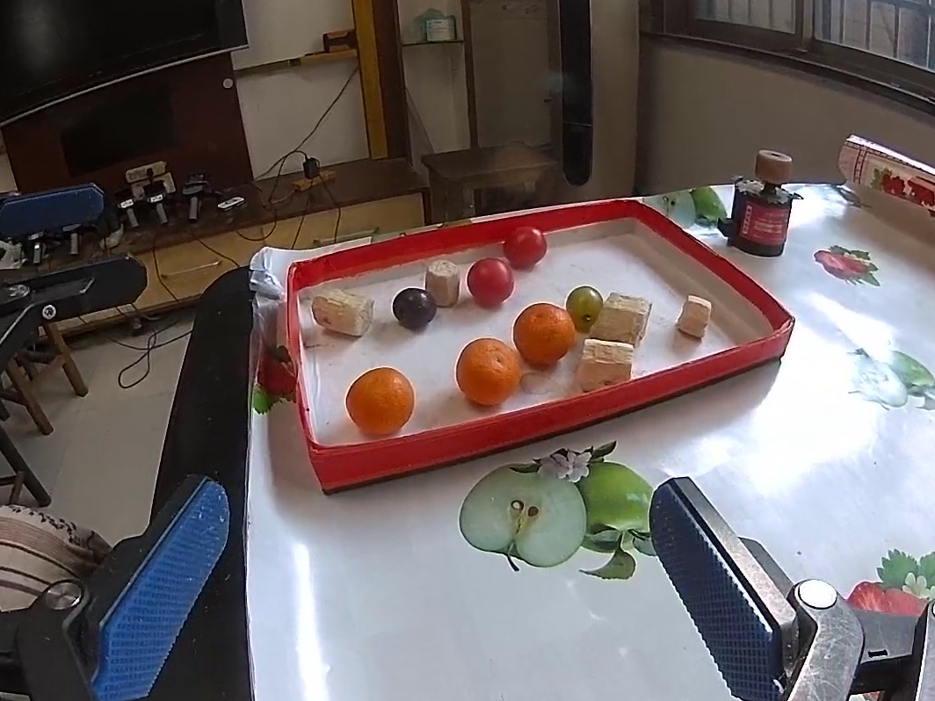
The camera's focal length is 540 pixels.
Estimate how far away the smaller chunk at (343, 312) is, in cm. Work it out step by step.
Real span ≈ 4.2 cm
Opposite edges: (311, 305), (372, 319)
Apparent span = √((372 - 311)² + (319 - 305)²) = 63 px
Depth = focal length × real span / apparent span = 540 × 4.2 / 63 = 36.0 cm
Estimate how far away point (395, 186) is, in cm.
190.8
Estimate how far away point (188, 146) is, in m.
1.92
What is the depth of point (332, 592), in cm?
20.5
